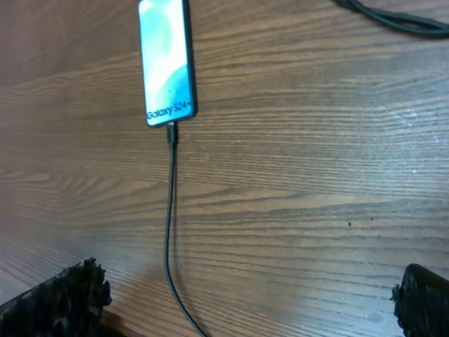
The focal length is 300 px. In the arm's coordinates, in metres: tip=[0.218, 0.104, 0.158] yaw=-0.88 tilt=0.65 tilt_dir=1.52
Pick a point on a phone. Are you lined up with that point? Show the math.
Phone: at (166, 29)
Going straight down, the gripper lands at: (361, 210)
Gap right in the image ≈ -0.213 m
Gap up in the image ≈ 0.188 m
Image right, in the arm's axes = (cos(yaw), sin(yaw)) = (cos(-0.88), sin(-0.88)) = (0.637, -0.771)
Image up, in the arm's axes = (-sin(yaw), cos(yaw)) = (0.771, 0.637)
Move = gap right × image right + gap up × image up = -0.213 × (0.637, -0.771) + 0.188 × (0.771, 0.637) = (0.009, 0.284) m
Goal = tip + move = (0.218, 0.104) + (0.009, 0.284) = (0.227, 0.388) m
Length of the move = √(0.009² + 0.284²) = 0.284 m
Lined up (within 0.02 m)? 0.284 ≥ 0.02, so no
